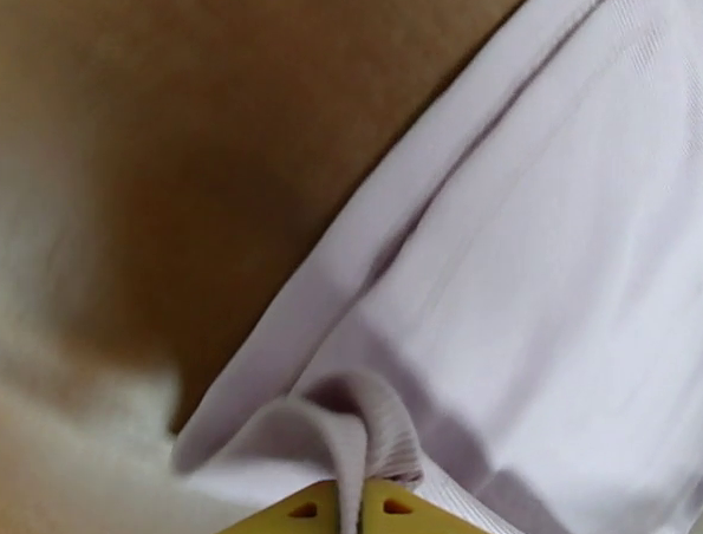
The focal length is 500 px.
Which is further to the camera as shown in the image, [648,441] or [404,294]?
[648,441]

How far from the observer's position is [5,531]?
0.335 ft

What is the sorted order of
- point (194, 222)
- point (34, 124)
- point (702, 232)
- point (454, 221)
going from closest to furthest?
point (34, 124), point (194, 222), point (454, 221), point (702, 232)

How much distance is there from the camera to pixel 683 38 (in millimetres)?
136

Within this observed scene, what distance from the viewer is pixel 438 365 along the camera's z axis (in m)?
0.14

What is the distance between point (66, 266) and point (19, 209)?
0.63 inches

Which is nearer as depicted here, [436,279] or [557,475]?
[436,279]

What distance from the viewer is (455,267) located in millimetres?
127

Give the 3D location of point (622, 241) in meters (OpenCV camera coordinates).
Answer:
(0.092, -0.008, 0.151)

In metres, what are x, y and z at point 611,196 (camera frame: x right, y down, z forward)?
(0.083, -0.022, 0.142)

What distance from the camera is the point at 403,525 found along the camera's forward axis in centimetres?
7.2

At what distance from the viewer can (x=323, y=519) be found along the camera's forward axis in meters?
0.07

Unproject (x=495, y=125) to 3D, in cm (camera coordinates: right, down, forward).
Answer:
(3.6, -3.5, 11.8)

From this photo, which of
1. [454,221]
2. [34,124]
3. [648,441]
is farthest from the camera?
[648,441]

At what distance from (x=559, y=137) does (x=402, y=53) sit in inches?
2.12

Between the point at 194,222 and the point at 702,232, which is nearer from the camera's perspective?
the point at 194,222

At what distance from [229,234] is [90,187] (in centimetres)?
3.2

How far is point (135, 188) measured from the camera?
3.63 inches

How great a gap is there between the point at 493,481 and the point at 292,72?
153mm

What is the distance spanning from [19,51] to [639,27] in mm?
172

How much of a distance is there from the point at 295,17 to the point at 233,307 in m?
0.06

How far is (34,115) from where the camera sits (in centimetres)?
7.9

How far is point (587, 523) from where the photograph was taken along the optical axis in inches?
8.74
